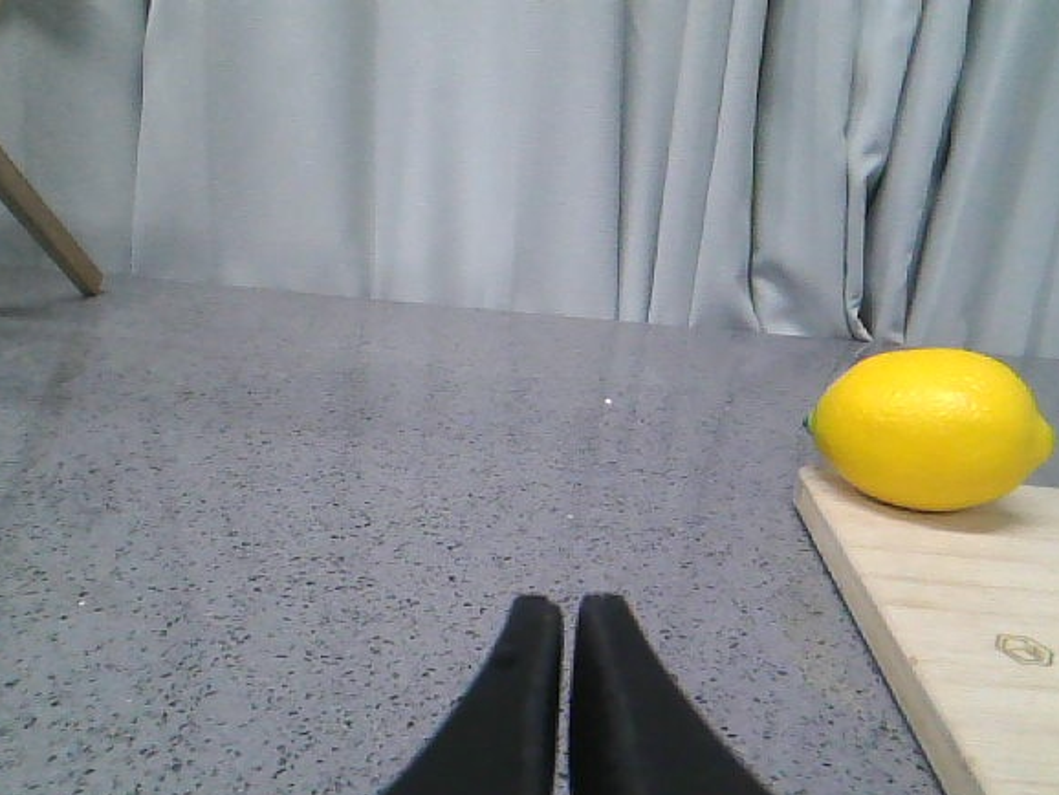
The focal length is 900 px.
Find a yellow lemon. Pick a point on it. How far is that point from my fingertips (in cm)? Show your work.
Where the fingertips would meet: pixel (567, 659), depth ≈ 11.6 cm
Yellow lemon: pixel (931, 427), depth ≈ 33.9 cm
Forward = object depth − fingertip depth = 33.9 − 11.6 = 22.3 cm
Right of the fingertips ≈ 13.5 cm
Down from the fingertips ≈ -2.4 cm
Total distance = √(forward² + right² + down²) = √(22.3² + 13.5² + (-2.4)²) = 26.2 cm
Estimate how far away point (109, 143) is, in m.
0.65
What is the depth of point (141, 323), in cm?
57.7
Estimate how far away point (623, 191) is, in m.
0.69
